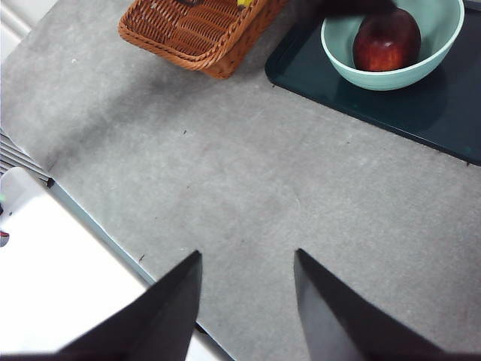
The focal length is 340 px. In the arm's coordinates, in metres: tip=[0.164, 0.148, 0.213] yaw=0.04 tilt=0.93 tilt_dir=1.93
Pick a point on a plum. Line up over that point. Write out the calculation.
Plum: pixel (387, 39)
Going straight down, the gripper lands at: (336, 319)
Gap right in the picture ≈ 0.082 m
Gap up in the picture ≈ 0.219 m
Picture right, in the arm's axes = (cos(yaw), sin(yaw)) = (cos(0.04), sin(0.04)) = (0.999, 0.040)
Picture up, in the arm's axes = (-sin(yaw), cos(yaw)) = (-0.040, 0.999)
Move = gap right * picture right + gap up * picture up = 0.082 * (0.999, 0.040) + 0.219 * (-0.040, 0.999) = (0.073, 0.222) m
Goal = tip + move = (0.164, 0.148) + (0.073, 0.222) = (0.237, 0.370) m
Distance to move = sqrt(0.073^2 + 0.222^2) = 0.234 m
Lined up before the move (within 0.02 m)? 0.234 >= 0.02, so no
